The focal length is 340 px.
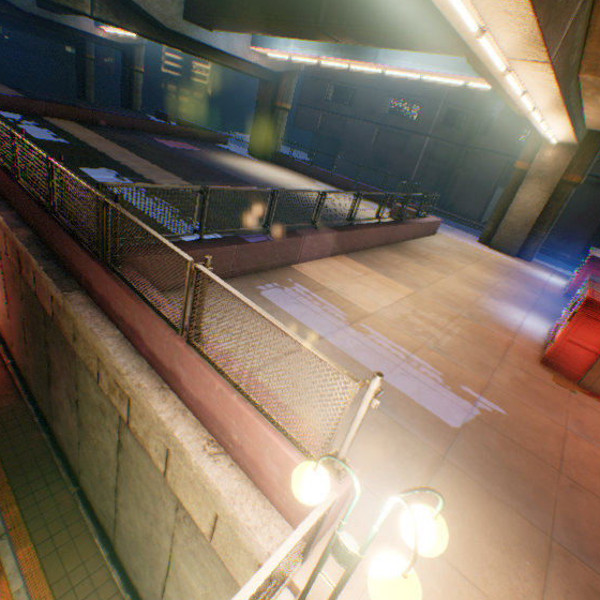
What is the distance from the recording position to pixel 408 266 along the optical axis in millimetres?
13785

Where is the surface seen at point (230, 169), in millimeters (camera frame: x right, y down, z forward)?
(-4714, -8847, 22673)

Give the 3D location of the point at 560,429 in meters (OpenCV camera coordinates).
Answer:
(5.05, 2.49, 6.99)

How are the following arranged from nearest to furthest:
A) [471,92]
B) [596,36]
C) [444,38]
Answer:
1. [596,36]
2. [444,38]
3. [471,92]

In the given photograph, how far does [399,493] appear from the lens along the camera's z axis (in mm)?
2121

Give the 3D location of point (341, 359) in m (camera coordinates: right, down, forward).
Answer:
(0.82, 1.19, 7.04)

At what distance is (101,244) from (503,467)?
24.8 feet

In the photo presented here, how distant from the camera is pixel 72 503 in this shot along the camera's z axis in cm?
905

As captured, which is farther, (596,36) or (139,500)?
(596,36)

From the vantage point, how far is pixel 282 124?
30.0 metres

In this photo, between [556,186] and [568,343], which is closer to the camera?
[568,343]

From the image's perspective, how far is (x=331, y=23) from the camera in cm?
1404

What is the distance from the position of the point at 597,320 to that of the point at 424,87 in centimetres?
3098

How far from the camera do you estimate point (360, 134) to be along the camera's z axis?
36.2 metres

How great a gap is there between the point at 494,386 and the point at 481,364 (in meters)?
0.76

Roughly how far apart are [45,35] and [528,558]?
3571 inches

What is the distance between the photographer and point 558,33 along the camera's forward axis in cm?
634

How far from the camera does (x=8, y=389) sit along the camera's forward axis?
11.3m

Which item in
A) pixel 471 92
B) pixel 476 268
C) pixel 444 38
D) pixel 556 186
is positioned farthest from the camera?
pixel 471 92

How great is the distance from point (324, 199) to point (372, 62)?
12.9 metres

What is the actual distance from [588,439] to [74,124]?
30.5 metres

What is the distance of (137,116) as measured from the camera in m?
37.9

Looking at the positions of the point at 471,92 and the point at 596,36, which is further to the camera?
the point at 471,92
